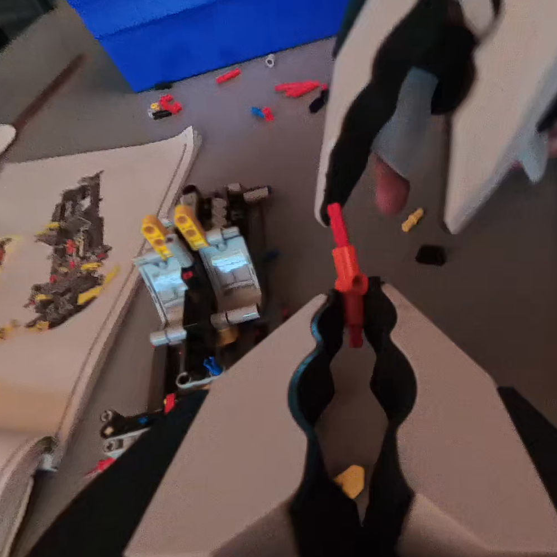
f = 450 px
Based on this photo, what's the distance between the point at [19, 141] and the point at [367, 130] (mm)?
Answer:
~444mm
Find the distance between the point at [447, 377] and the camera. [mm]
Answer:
~92mm
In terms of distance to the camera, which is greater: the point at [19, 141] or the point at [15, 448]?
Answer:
the point at [19, 141]
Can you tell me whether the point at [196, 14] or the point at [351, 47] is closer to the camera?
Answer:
the point at [351, 47]
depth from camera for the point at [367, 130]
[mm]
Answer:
~165mm
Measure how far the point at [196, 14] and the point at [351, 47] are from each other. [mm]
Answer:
~314mm
